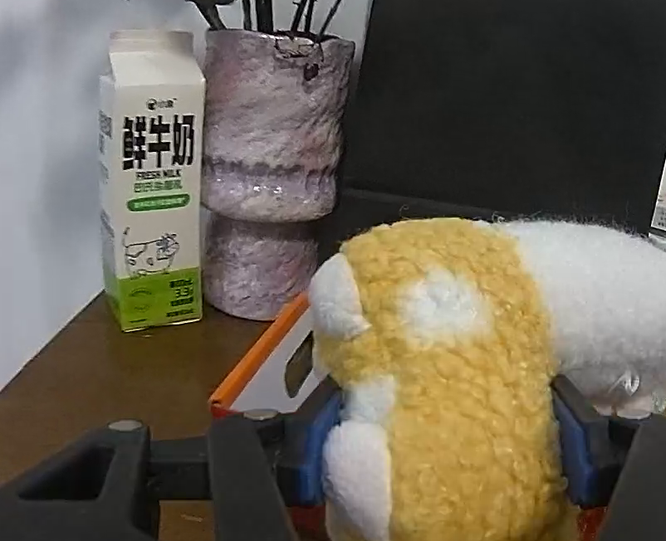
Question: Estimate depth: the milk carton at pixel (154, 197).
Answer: ~47 centimeters.

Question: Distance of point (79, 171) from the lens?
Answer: ~64 centimeters.

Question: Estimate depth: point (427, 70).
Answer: ~45 centimeters.

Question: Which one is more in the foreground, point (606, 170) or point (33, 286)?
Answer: Point (606, 170).

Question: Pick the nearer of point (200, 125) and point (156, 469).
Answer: Point (156, 469).

